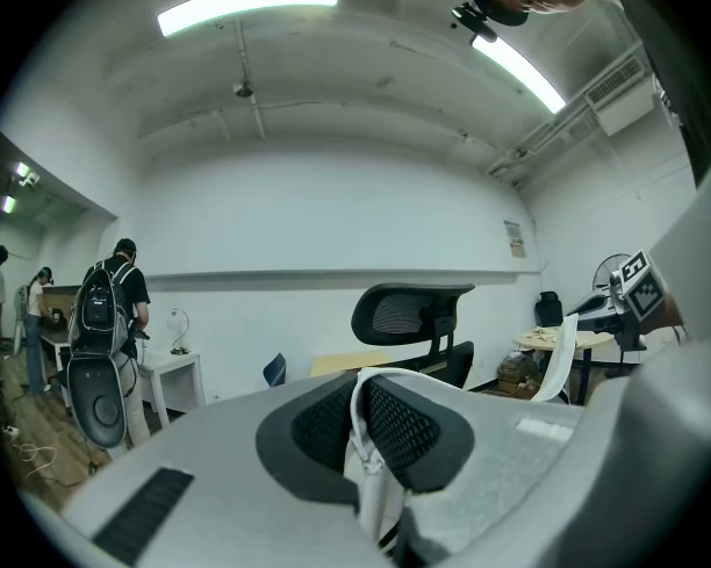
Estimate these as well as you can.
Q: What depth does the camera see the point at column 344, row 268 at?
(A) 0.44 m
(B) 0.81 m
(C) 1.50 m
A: C
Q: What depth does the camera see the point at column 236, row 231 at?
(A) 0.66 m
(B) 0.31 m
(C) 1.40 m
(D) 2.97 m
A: C
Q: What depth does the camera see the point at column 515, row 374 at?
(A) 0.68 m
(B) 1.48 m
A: B
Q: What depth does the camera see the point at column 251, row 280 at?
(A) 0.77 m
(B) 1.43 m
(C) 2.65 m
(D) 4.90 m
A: B
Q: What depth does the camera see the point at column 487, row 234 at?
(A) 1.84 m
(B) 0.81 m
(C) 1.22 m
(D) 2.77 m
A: A
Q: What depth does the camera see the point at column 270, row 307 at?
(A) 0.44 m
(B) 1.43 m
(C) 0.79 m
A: B
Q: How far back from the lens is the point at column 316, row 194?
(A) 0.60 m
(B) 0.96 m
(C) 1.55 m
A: C
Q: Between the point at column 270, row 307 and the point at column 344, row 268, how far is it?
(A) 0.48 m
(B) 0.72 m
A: B
